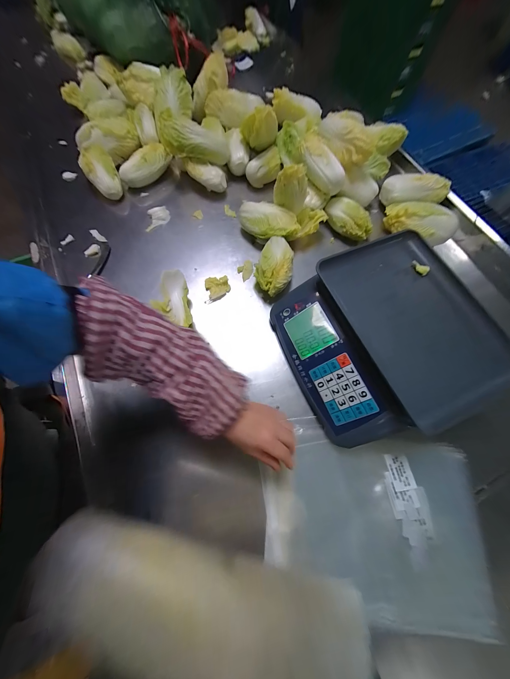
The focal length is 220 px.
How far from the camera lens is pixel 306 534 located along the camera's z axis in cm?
38.8

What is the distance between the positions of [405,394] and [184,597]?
378mm

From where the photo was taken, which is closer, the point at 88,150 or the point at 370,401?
the point at 370,401

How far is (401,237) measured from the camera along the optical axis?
1.481 feet

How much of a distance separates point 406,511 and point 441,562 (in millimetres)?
82

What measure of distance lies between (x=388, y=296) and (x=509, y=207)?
218.0 cm

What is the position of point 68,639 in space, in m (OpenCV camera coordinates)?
(-0.155, 0.250, 0.184)

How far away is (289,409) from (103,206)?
0.767 metres

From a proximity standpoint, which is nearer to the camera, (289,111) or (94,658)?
(94,658)

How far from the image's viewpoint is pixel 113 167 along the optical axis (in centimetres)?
61.9

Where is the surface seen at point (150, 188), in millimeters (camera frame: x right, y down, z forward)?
(-307, -443, 646)

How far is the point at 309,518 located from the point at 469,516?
27.7 centimetres

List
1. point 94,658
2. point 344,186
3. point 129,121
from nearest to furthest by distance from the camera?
point 94,658 < point 344,186 < point 129,121

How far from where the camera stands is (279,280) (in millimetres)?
502

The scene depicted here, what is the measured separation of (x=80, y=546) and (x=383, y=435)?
43.0 cm

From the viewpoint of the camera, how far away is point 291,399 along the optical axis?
1.524 feet

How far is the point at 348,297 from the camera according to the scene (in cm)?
42.3

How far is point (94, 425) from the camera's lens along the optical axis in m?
0.439

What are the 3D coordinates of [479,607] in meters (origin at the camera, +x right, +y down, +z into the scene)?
(0.352, 0.421, 0.347)

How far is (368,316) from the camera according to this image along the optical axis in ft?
1.362

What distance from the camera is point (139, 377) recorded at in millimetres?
280

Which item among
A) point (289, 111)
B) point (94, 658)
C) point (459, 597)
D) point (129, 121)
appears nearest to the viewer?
point (94, 658)

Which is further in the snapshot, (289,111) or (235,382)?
(289,111)
